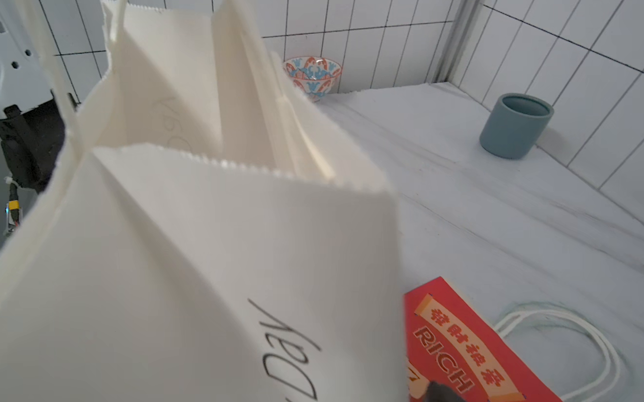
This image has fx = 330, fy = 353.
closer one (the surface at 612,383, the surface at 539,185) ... The surface at 612,383.
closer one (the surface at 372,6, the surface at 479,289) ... The surface at 479,289.
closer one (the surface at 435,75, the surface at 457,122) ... The surface at 457,122.
